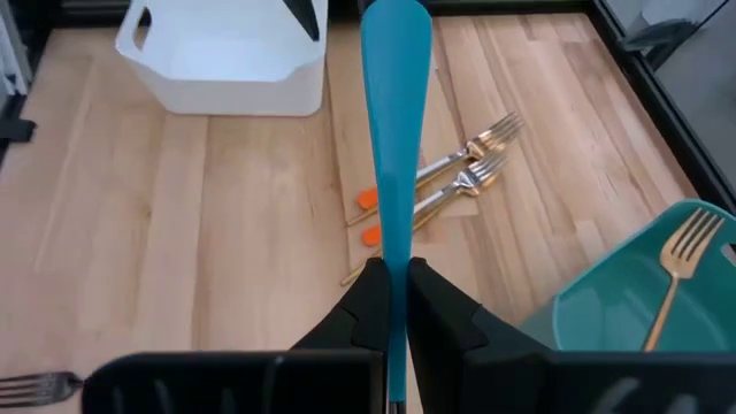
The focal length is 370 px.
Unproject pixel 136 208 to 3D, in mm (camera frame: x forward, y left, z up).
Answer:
(354, 219, 1)

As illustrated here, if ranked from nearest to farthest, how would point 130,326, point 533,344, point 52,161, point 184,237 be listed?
1. point 533,344
2. point 130,326
3. point 184,237
4. point 52,161

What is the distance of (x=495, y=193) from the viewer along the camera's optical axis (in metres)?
0.390

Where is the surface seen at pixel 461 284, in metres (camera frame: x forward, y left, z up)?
(0.342, -0.089, -0.069)

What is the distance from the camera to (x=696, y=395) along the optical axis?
1.44 inches

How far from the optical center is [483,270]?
350mm

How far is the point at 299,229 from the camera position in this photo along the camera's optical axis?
0.356 metres

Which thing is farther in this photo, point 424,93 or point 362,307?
point 424,93

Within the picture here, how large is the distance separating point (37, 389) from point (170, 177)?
19.8 cm

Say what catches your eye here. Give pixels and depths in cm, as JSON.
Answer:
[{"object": "blue-handled utensil", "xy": [393, 138], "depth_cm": 10.3}]

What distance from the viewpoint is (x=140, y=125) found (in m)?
0.399

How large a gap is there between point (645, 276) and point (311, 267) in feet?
1.055

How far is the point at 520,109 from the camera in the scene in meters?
0.448

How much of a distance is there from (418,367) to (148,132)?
0.409 m

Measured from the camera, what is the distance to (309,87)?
382 mm

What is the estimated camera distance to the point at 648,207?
39.7 centimetres

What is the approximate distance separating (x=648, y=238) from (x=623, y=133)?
166 mm

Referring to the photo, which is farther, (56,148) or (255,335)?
(56,148)
